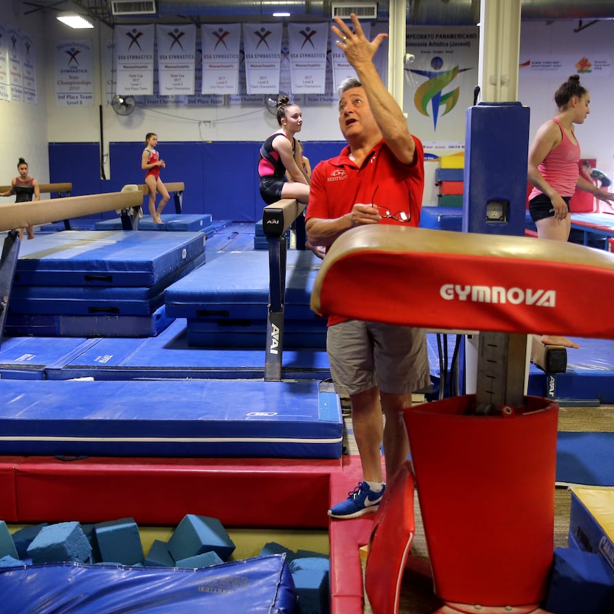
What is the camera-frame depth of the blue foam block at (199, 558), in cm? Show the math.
Opposite edges: (177, 567), (219, 556)
Physical size across the line of sight ≈ 17.1 cm
Apparent size = √((219 - 177)² + (567 - 556)²) = 43 px
Focal length ≈ 760 px
Depth = focal length × physical size / apparent size = 760 × 17.1 / 43 = 302.2 cm
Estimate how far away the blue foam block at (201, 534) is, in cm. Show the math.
Opposite edges: (167, 545), (235, 546)
Physical size across the line of sight ≈ 27.9 cm
Apparent size = √((235 - 167)² + (546 - 545)²) = 68 px
Depth = focal length × physical size / apparent size = 760 × 27.9 / 68 = 311.8 cm
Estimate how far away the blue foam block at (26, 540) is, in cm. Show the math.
Opposite edges: (42, 523), (20, 559)
Physical size across the line of sight ≈ 18.5 cm
Apparent size = √((42 - 20)² + (559 - 523)²) = 42 px
Depth = focal length × physical size / apparent size = 760 × 18.5 / 42 = 334.8 cm
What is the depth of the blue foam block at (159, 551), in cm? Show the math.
Opposite edges: (144, 562), (175, 562)
Physical size across the line of sight ≈ 13.2 cm
Apparent size = 175 - 144 = 31 px
Depth = focal length × physical size / apparent size = 760 × 13.2 / 31 = 323.6 cm
